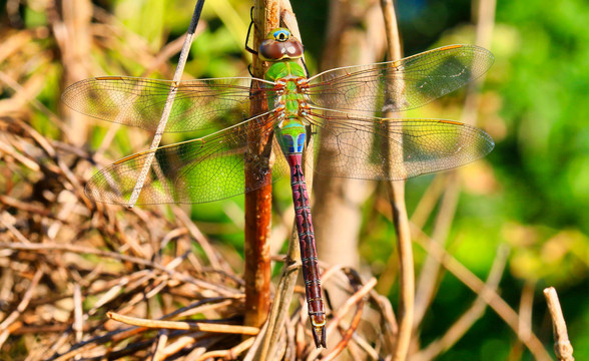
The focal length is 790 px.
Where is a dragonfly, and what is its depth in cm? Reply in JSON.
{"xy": [287, 127], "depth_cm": 20.1}
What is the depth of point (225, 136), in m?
0.197
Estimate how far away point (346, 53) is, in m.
0.239
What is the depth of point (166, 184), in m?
0.192
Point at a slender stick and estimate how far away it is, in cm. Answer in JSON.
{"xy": [184, 325], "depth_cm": 16.5}
